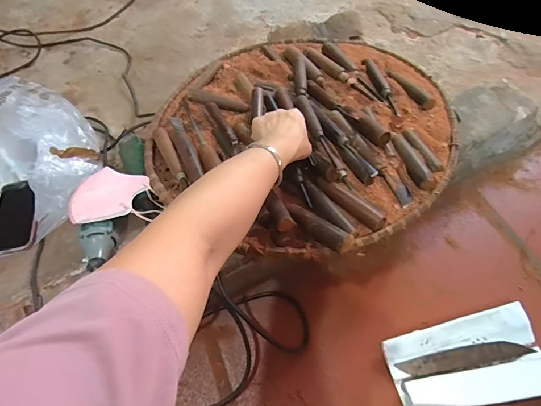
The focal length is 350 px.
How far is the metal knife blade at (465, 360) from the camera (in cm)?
48.3
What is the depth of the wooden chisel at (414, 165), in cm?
52.0
